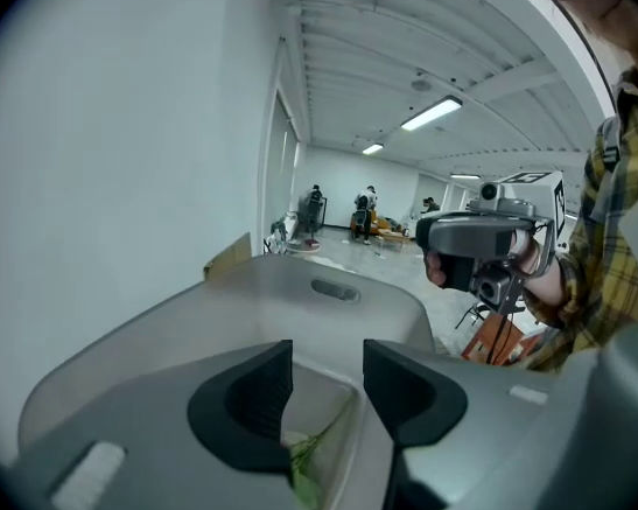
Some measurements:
what depth is the spot at pixel (308, 247) at
Answer in a sentence.
The z-distance from the camera to the spot at pixel (308, 247) is 3.01 m.
Does the spot at pixel (219, 212) lie beyond 2 m of the camera? Write 1 for yes and 0 for no.
0
From the camera's point of view, is the spot at pixel (447, 280) or the spot at pixel (331, 212) farther away? Answer in a sentence.
In this photo, of the spot at pixel (331, 212) and the spot at pixel (447, 280), the more distant one is the spot at pixel (331, 212).
Estimate the distance from the camera to the spot at pixel (357, 104). Answer in a sentence.
Along the camera's viewing axis, the spot at pixel (357, 104) is 2.27 m out.
How far back from the lens is the spot at pixel (352, 119)? Answer in a sentence.
The camera sees the spot at pixel (352, 119) at a depth of 2.90 m.
Please determine how far apart the spot at pixel (331, 212) and the spot at pixel (308, 247) are. Answer in a sentence.
The spot at pixel (331, 212) and the spot at pixel (308, 247) sit about 2.60 m from each other.
Give me the range from the camera to the spot at pixel (328, 182). Answer in a sentence.
The scene depth at the spot at pixel (328, 182) is 4.90 m.
